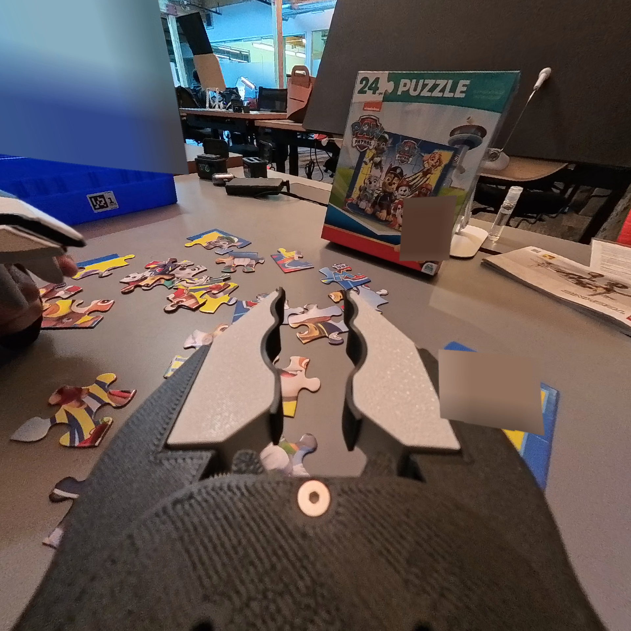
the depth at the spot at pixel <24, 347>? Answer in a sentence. The spot at pixel <24, 347> is at a depth of 23.5 centimeters.
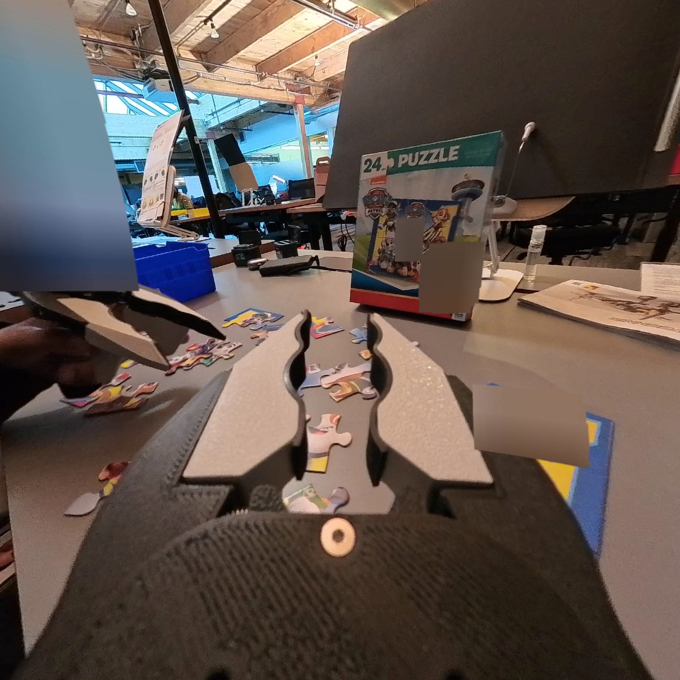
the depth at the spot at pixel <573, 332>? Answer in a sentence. The spot at pixel <573, 332> is at a depth of 33.4 centimeters.
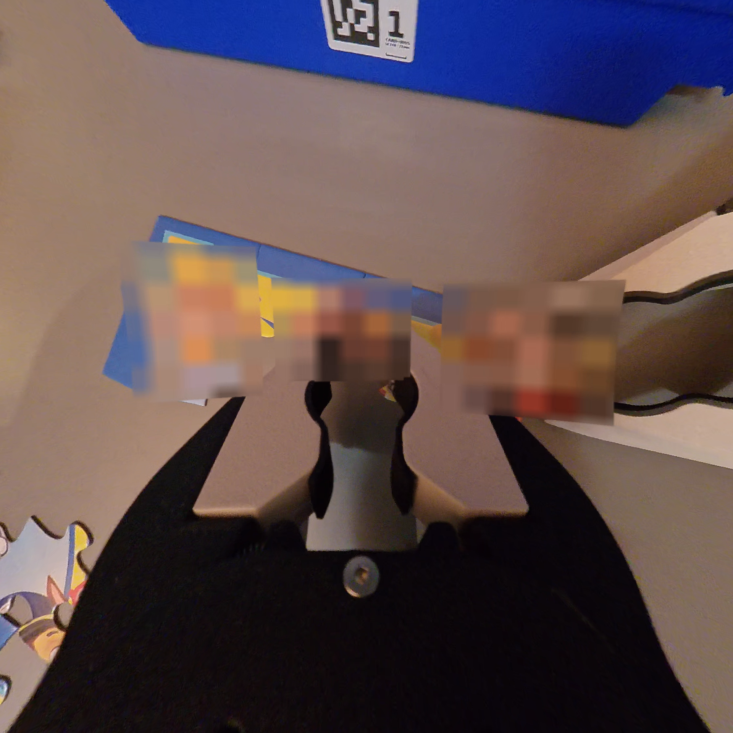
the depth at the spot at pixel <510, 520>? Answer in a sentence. The spot at pixel <510, 520> is at a depth of 6.3 centimeters.
